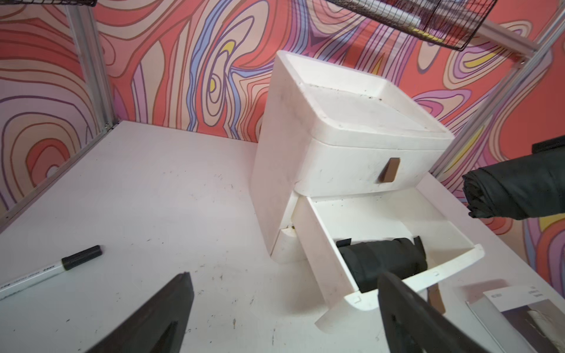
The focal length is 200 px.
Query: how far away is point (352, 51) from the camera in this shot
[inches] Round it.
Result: 22 in.
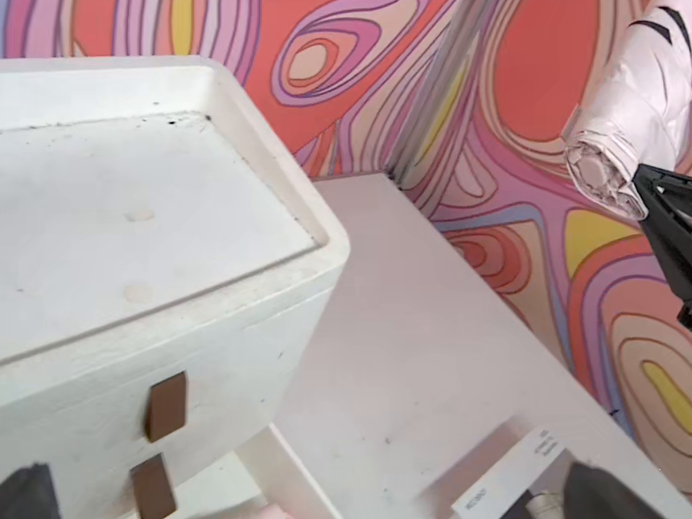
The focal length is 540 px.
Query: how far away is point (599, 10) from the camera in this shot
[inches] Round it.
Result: 28 in.
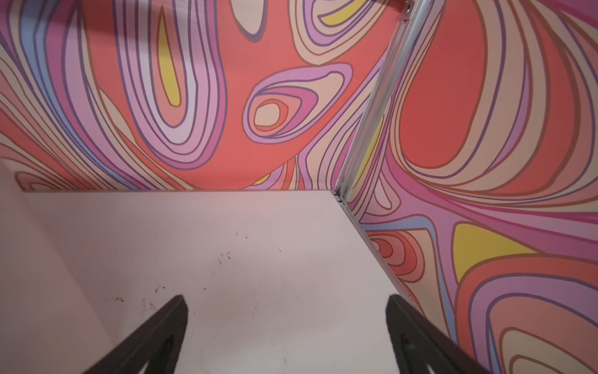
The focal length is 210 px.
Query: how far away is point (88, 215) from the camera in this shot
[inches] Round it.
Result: 15 in.
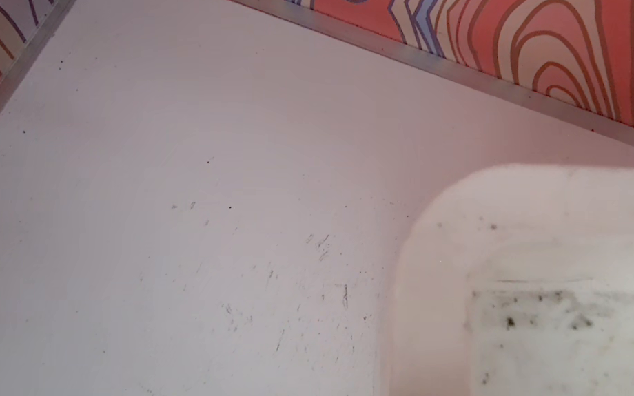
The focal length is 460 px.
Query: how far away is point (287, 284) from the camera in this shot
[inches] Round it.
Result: 14 in.
